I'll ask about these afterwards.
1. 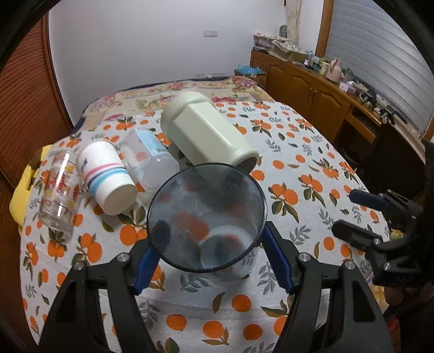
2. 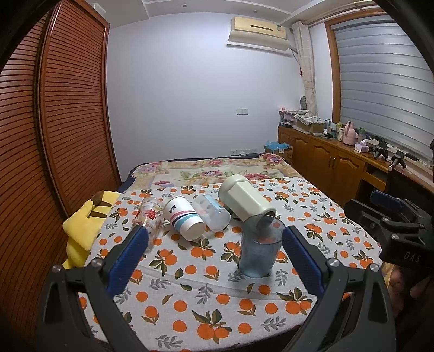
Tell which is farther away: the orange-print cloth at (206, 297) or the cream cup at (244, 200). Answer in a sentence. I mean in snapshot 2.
The cream cup lies farther out.
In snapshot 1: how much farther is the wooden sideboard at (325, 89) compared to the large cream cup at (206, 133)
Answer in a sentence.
That's about 0.842 meters.
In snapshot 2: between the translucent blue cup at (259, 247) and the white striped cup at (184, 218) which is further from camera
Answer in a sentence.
The white striped cup is further.
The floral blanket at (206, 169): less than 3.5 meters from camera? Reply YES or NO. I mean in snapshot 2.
YES
